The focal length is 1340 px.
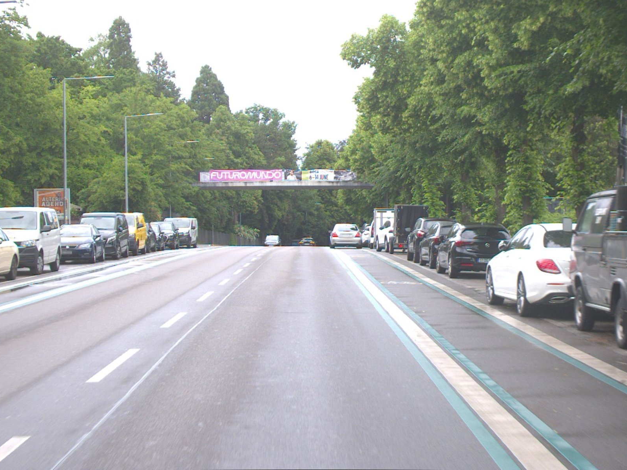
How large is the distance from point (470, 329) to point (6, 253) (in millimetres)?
18365

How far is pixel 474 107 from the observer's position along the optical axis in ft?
161

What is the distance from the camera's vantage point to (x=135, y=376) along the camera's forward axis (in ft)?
40.1

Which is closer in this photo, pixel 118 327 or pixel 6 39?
pixel 118 327

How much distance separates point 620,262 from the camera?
53.9 feet

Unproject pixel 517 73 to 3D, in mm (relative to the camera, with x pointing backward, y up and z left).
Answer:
(-34534, 4118, -5234)

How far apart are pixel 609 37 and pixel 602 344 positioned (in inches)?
494

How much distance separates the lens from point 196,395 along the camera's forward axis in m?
11.0

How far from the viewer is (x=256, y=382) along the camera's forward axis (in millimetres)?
12052

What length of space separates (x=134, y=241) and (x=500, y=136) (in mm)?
15878

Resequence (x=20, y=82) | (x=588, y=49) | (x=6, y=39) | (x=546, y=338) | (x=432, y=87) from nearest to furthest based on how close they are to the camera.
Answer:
(x=546, y=338) < (x=588, y=49) < (x=432, y=87) < (x=20, y=82) < (x=6, y=39)

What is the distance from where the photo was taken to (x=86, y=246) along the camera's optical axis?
48760 mm

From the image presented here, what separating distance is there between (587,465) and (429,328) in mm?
9582

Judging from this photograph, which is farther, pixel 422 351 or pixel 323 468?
pixel 422 351

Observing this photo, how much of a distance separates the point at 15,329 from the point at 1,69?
44003mm

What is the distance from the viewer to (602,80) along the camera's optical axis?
33.2 m

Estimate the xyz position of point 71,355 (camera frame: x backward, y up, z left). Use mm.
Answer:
(-14422, -1285, 2594)

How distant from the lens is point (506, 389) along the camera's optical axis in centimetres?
1169

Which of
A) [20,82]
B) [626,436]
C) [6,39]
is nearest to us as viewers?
[626,436]

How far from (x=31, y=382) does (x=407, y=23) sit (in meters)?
45.8

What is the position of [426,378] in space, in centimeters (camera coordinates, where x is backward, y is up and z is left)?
(-1253, -134, -106)

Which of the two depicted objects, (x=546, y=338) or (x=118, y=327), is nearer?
(x=546, y=338)

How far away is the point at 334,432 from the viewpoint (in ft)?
30.5
